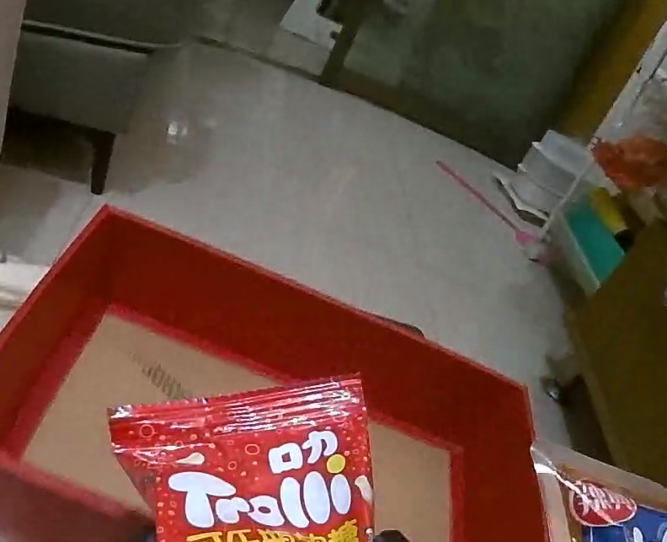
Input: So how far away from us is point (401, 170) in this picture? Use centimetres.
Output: The depth is 152.8 centimetres.
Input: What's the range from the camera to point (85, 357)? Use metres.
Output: About 0.337 metres.
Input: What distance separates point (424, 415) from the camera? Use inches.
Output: I'd say 15.9 inches.
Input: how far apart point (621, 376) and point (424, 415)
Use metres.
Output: Approximately 0.558 metres.
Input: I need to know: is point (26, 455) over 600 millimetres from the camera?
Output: No.
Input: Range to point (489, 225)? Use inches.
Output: It's roughly 58.7 inches from the lens.
